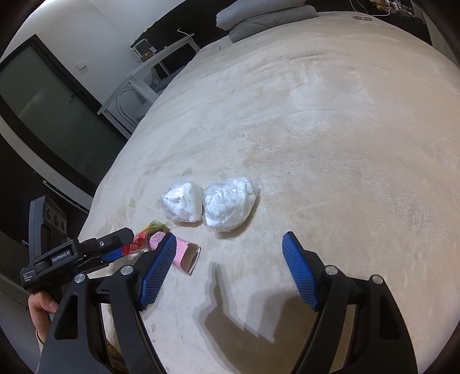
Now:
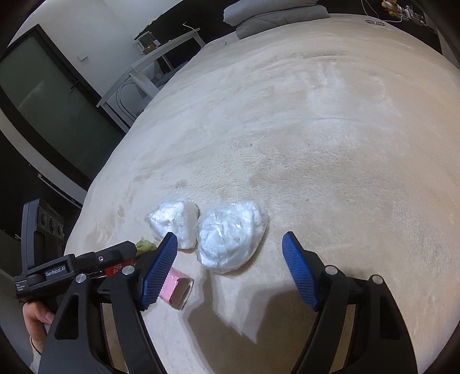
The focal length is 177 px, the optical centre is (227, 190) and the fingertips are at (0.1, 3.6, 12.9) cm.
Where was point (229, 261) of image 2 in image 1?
[229, 219]
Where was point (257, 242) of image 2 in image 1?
[250, 207]
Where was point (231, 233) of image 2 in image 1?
[229, 197]
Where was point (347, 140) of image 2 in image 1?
[319, 125]
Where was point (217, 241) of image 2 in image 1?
[219, 202]
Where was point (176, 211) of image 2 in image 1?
[185, 189]
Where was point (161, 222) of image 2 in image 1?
[173, 200]
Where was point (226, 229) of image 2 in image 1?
[225, 193]
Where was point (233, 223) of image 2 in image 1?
[230, 189]
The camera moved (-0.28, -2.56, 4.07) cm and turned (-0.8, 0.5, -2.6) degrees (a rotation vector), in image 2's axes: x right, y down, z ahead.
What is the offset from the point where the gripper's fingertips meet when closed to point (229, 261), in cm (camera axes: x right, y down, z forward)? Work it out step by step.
In image 1: (229, 219)
Lens distortion: small
Corrected for the turn = (229, 219) rotated by (0.8, -0.5, 2.6) degrees = (226, 216)
Shift in y = 216 - 261 = -45 px
Pixels from centre = 216 - 190 = 26 px
Depth = (focal length * move down - pixels from centre * move ahead) / shift = (177 * (-2.56) - 26 * 4.07) / (-45) = (-453.12 - 105.82) / (-45) = -558.94 / (-45) = 12.4 cm
Right of the camera: about 0.2 cm
Down from the camera: about 5.2 cm
Offset = (right, down, depth) - fingertips = (0.2, 5.2, 12.4) - (0.1, 3.6, 12.9) = (0.1, 1.6, -0.5) cm
Would the fingertips close on that exact spot? maybe
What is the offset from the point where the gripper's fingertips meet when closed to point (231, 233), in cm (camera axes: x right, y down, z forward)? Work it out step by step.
In image 1: (229, 197)
Lens distortion: small
Corrected for the turn = (229, 197) rotated by (0.8, -0.5, 2.6) degrees = (227, 195)
Shift in y = 195 - 233 = -38 px
Pixels from centre = 195 - 190 = 5 px
Depth = (focal length * move down - pixels from centre * move ahead) / shift = (177 * (-2.56) - 5 * 4.07) / (-38) = (-453.12 - 20.35) / (-38) = -473.47 / (-38) = 12.5 cm
Right of the camera = (x - centre x) * depth / focal length = (231 - 227) * 12.5 / 177 = 0.3 cm
Down from the camera = (y - centre y) * depth / focal length = (233 - 190) * 12.5 / 177 = 3.0 cm
Offset = (right, down, depth) - fingertips = (0.3, 3.0, 12.5) - (0.1, 3.6, 12.9) = (0.2, -0.6, -0.4) cm
Would the fingertips close on that exact spot? yes
